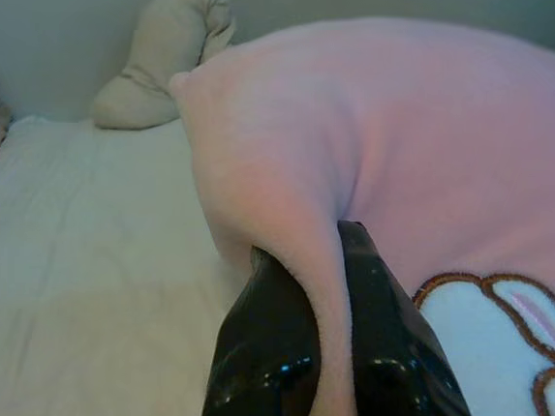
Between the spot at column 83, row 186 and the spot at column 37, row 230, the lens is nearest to the spot at column 37, row 230.
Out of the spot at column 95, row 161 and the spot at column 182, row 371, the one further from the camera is the spot at column 95, row 161.
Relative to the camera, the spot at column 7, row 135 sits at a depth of 99.4 centimeters.
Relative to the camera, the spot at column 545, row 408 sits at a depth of 9.5 centimeters.
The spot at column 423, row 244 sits 11.6 centimeters from the camera.
